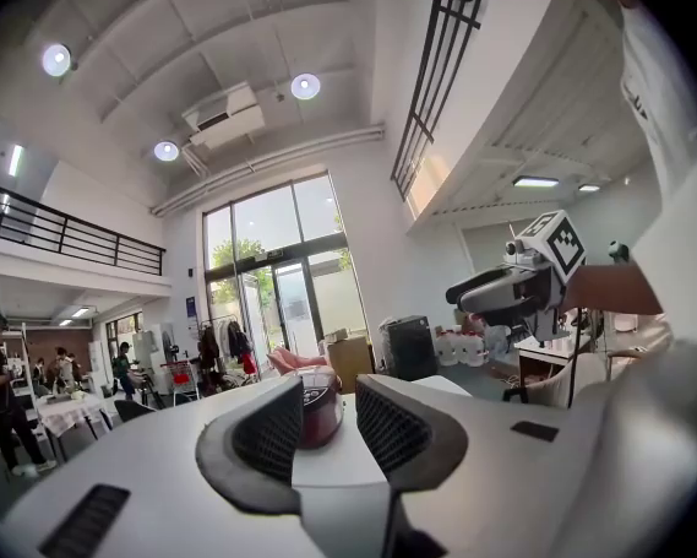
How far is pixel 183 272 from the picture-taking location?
3421 millimetres

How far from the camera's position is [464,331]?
2.703 meters

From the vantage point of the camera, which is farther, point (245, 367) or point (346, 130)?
point (346, 130)

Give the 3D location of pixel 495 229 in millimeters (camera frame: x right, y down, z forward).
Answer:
(3420, -1141, 3710)

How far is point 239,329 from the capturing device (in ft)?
10.577

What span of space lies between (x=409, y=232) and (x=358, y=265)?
121.6cm

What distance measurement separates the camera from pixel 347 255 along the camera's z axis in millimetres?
3853

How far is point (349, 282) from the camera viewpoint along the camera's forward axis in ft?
12.343

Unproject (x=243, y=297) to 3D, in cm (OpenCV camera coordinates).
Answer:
(-226.2, 39.2, 359.0)

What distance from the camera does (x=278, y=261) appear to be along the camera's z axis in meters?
3.735

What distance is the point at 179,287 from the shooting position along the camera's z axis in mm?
3361

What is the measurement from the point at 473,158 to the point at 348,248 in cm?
262.5

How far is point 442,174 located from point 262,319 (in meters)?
4.142

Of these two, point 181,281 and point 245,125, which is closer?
point 245,125

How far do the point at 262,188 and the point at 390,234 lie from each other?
10.595 feet

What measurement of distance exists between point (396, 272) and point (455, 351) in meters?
1.702

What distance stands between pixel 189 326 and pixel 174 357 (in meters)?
0.800

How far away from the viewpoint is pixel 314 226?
3.931 metres

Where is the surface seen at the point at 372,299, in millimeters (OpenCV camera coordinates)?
(458, 387, 3432)

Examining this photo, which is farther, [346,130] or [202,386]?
[346,130]

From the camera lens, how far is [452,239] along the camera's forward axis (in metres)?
3.614
